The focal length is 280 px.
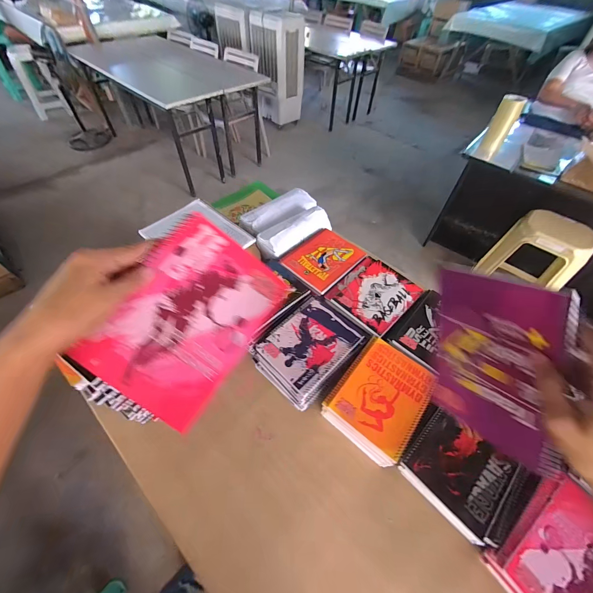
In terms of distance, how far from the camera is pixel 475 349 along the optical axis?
0.326 m

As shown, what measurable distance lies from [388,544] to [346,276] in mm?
562

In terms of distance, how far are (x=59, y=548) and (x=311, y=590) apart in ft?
4.250

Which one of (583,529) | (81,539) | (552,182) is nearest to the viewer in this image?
(583,529)

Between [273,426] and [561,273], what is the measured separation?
183.1 centimetres

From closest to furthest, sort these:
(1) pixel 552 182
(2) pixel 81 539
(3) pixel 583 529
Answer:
(3) pixel 583 529, (2) pixel 81 539, (1) pixel 552 182

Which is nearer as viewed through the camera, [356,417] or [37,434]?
[356,417]

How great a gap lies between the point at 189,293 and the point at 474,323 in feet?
1.042

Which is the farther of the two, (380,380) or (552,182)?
(552,182)

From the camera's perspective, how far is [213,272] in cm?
31.9

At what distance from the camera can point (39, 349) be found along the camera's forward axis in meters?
0.217

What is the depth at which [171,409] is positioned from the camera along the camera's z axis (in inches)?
10.83

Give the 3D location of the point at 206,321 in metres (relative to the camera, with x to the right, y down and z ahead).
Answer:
(-0.098, 0.027, 0.304)

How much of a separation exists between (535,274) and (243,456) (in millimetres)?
2400

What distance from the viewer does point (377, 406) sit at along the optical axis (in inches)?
21.64

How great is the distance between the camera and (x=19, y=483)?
1143 millimetres

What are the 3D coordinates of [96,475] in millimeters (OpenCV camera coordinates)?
(-872, 777, 1218)

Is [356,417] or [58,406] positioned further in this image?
[58,406]

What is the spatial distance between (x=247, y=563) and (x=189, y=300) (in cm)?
48.3

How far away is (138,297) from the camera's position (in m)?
0.284

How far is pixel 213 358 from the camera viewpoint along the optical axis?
29.5cm

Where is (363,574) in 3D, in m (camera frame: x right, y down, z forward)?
(0.114, 0.476, 0.479)

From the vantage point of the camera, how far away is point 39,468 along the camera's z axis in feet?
3.843
